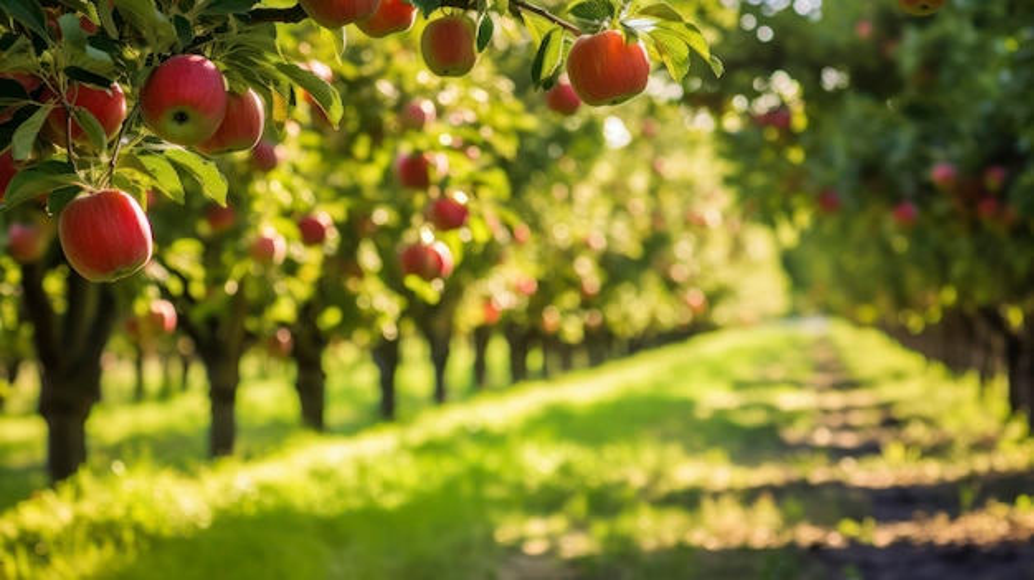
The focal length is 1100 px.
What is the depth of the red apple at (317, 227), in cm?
561.3
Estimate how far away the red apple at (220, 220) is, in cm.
589.1
